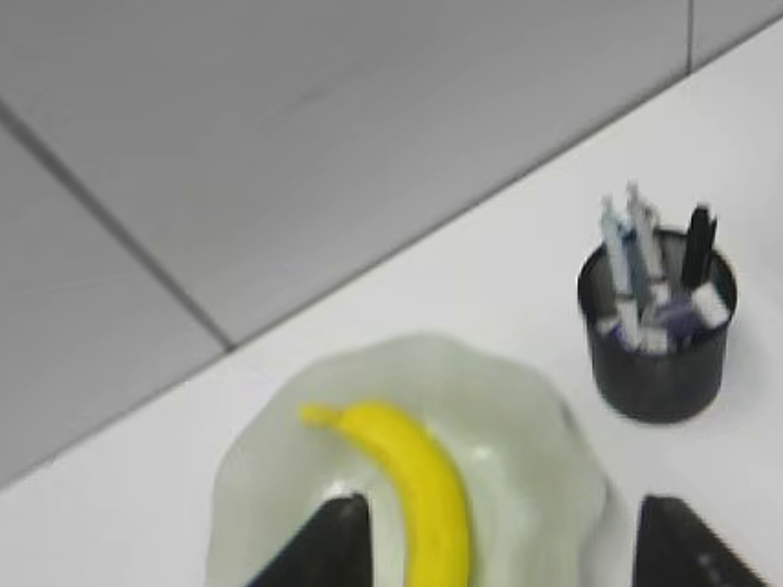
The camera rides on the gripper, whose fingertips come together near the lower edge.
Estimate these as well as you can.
<question>Side offset from my fingertips to the plate at (x=525, y=463) (inches)?</question>
<answer>right by 0.9</answer>
